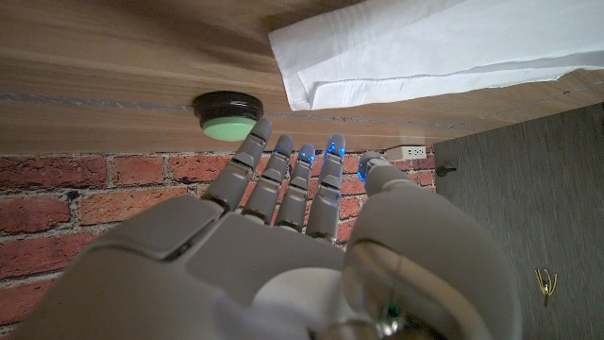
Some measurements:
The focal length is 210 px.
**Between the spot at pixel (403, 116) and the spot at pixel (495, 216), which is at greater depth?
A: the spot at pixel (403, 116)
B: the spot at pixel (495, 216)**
B

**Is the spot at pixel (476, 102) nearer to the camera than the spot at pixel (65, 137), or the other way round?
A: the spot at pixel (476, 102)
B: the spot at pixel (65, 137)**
B

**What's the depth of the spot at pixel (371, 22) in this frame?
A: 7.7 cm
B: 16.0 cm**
B

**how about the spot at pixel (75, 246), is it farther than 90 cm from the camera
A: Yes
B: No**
B

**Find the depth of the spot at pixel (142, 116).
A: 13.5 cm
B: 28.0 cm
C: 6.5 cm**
B

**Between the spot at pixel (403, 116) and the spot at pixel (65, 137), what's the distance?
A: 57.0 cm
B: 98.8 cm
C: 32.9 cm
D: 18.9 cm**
A

